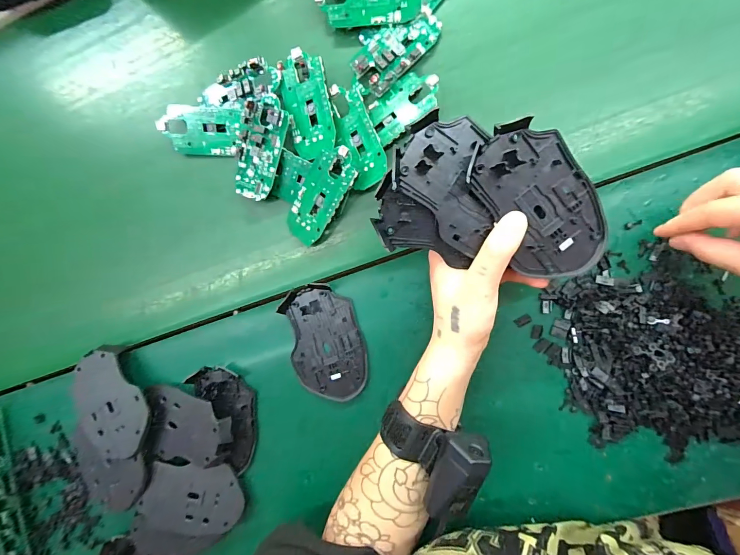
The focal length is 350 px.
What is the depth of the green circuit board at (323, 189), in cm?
33.8
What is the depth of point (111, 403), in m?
0.35
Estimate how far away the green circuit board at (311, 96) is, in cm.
33.5
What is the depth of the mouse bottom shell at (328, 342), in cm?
34.8
